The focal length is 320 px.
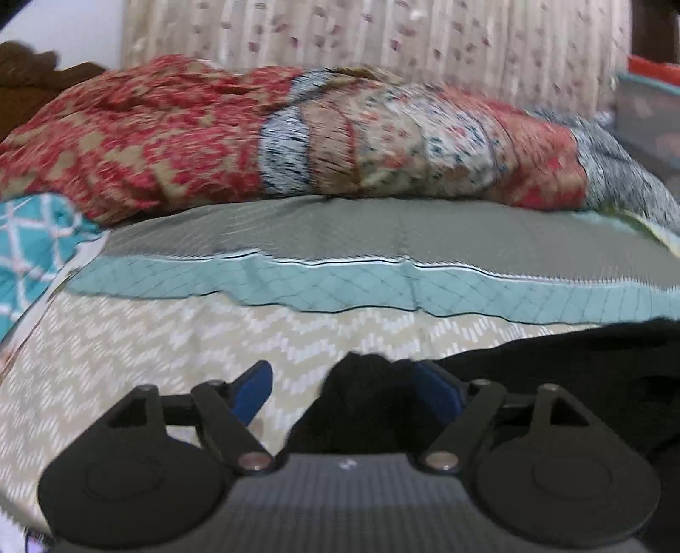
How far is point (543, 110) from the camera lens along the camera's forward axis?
0.688m

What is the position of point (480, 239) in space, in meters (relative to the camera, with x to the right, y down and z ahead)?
(0.185, -0.071, 0.408)

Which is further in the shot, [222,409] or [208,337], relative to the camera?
[208,337]

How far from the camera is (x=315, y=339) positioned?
259 millimetres

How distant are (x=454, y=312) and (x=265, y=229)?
25.6cm

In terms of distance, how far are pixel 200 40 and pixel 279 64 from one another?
323 millimetres

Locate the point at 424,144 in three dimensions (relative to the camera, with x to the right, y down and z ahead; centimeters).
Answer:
(12.2, -23.1, 45.2)

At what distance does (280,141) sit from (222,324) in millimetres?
317

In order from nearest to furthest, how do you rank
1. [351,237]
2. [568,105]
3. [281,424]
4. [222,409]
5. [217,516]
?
[217,516], [222,409], [281,424], [351,237], [568,105]

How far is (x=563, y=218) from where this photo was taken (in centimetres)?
49.9

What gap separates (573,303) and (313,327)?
30.6 centimetres

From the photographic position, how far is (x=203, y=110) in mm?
579

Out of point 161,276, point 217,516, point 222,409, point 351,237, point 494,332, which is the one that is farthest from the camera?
point 351,237

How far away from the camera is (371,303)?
0.297 metres

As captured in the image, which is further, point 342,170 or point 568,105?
point 568,105

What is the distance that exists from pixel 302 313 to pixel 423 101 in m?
0.571

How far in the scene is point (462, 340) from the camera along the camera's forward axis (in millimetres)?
262

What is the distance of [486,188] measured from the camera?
0.490 metres

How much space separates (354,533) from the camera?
42 millimetres

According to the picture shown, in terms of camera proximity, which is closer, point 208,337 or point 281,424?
point 281,424

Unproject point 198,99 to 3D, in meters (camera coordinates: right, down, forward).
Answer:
(-0.360, -0.461, 0.599)

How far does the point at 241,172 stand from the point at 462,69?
966 mm

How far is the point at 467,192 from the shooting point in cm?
49.5
